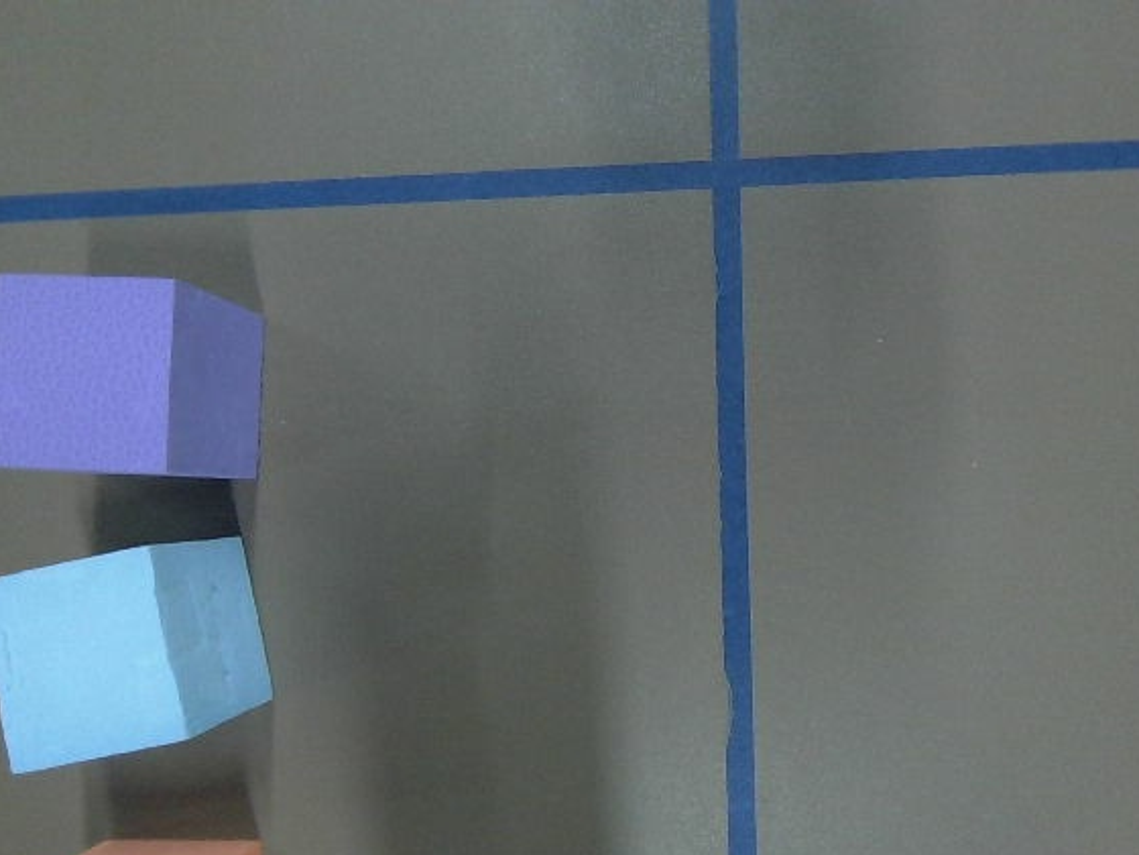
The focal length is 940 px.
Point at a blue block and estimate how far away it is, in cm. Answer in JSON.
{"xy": [131, 650], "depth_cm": 29.2}
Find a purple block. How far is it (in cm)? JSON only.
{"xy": [123, 375], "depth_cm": 29.0}
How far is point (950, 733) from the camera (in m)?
0.334
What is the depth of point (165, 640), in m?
0.292
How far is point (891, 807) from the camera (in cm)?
33.5
